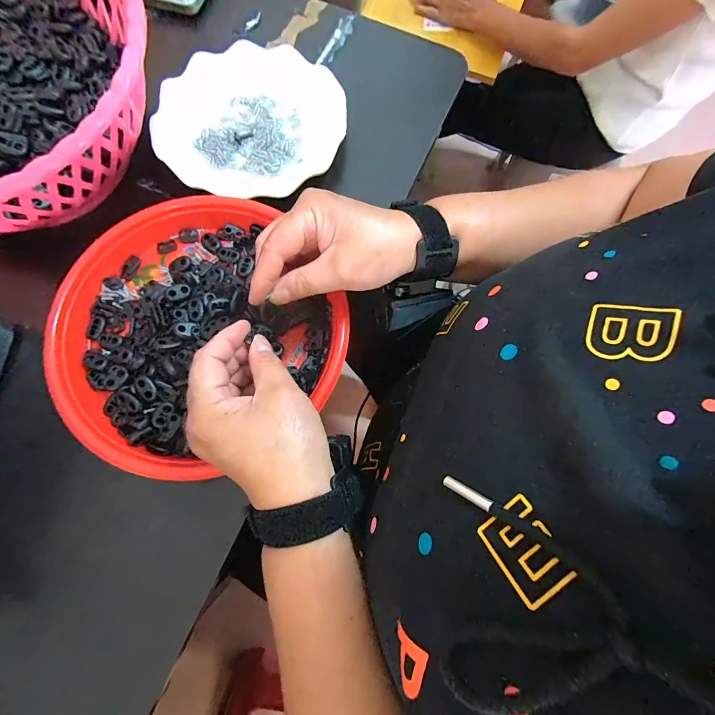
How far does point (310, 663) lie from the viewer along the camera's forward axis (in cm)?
18.8

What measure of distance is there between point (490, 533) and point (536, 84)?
941mm

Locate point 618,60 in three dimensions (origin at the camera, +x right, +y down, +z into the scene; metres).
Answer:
(0.488, -0.556, 0.671)

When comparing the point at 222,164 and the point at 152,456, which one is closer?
the point at 152,456

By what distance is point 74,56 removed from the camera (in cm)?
31.0

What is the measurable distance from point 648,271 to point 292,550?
0.236 meters

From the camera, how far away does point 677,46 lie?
0.611 m

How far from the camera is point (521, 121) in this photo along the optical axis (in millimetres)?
846

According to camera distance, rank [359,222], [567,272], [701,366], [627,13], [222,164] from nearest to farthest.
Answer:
[701,366], [567,272], [359,222], [222,164], [627,13]

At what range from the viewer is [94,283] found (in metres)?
0.322

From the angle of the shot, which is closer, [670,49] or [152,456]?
[152,456]

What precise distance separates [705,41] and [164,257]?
90.5cm

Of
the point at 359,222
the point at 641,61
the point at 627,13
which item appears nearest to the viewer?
the point at 359,222

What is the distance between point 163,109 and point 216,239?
0.467ft

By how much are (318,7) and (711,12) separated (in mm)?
616

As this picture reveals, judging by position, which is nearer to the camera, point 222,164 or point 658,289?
point 658,289

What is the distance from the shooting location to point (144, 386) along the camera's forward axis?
0.286 meters

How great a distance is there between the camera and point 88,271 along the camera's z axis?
319 millimetres

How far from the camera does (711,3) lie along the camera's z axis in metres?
0.536

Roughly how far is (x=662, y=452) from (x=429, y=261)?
0.176 m

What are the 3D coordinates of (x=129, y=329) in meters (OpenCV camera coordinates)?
(-0.200, -0.025, 0.315)

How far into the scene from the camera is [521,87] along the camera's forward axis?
2.522 ft

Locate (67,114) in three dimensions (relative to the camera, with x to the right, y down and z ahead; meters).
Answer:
(-0.235, -0.198, 0.291)
